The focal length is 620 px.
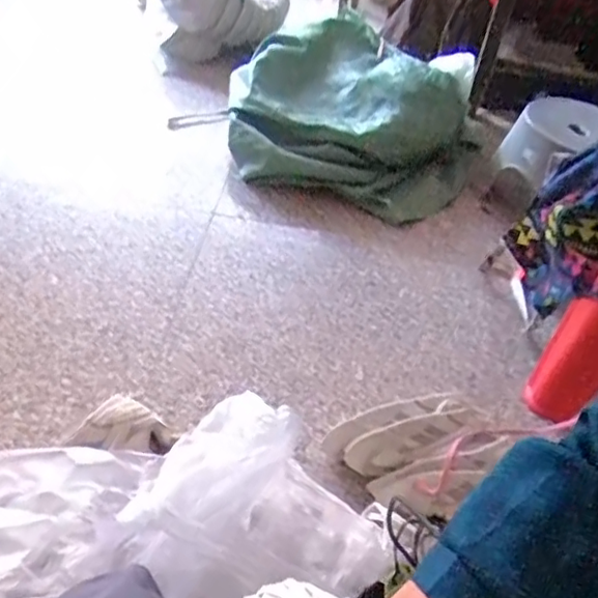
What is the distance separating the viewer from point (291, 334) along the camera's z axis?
116.1 centimetres

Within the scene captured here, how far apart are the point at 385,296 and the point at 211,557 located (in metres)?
0.742

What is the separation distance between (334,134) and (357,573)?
3.475ft

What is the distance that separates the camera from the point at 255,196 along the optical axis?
1.474m

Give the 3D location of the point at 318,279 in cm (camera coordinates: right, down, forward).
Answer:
(4.0, -4.0, 128.2)

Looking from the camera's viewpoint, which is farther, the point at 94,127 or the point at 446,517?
the point at 94,127

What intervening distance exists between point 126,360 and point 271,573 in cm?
53.3

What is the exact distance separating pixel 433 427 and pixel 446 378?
0.821ft

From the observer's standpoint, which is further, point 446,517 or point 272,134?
point 272,134

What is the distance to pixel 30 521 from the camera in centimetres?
66.1

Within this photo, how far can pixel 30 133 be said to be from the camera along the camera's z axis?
180.7 centimetres

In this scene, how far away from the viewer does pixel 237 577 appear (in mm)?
632

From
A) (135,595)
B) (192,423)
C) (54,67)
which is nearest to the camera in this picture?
(135,595)

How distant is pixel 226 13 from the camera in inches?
76.94

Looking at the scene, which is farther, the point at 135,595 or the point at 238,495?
the point at 238,495

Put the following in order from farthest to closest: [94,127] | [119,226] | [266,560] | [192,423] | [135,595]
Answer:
[94,127]
[119,226]
[192,423]
[266,560]
[135,595]

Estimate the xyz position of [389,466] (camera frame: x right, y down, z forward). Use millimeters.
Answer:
(131, 244, 896)

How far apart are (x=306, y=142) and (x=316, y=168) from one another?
64mm

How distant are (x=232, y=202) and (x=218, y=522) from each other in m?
0.944

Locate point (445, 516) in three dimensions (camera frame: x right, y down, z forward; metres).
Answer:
(0.198, 0.296, 0.836)

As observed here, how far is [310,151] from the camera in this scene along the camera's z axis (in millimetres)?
1457

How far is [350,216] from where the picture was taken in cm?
147.9

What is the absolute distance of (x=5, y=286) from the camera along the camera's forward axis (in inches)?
45.71
